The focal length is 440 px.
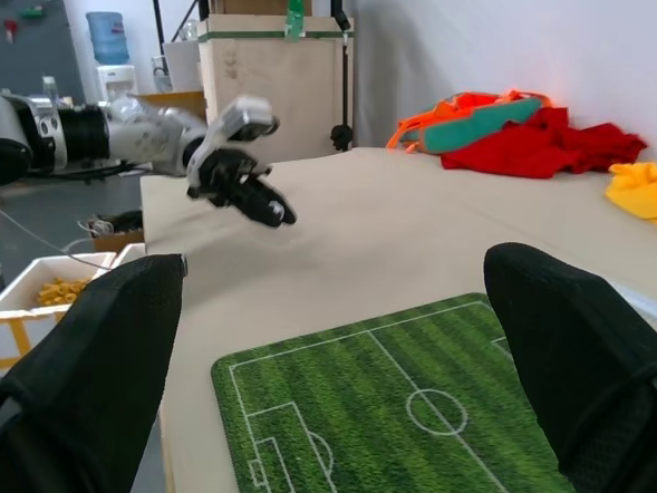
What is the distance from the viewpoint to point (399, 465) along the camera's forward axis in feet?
0.731

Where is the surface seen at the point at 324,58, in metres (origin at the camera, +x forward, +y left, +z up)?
(1.194, 0.013, 0.521)

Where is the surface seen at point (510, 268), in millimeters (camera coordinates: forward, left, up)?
(87, -36, -4)

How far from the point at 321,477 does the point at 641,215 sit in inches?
20.47

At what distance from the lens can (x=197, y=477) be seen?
219 millimetres

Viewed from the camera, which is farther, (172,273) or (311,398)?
(311,398)

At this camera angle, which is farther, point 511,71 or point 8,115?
point 511,71

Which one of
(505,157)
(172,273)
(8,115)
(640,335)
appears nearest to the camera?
(640,335)

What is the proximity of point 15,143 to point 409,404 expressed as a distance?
0.366 m

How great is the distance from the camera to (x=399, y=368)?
0.292 m

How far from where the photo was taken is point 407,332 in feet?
1.073

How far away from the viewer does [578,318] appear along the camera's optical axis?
0.069m

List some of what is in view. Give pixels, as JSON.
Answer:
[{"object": "water jug", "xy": [108, 40]}]

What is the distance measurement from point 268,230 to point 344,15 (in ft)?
2.964

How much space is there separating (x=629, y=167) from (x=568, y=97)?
0.289m

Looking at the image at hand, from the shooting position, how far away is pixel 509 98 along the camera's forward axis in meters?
0.844

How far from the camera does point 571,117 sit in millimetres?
855

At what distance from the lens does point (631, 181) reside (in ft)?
2.006
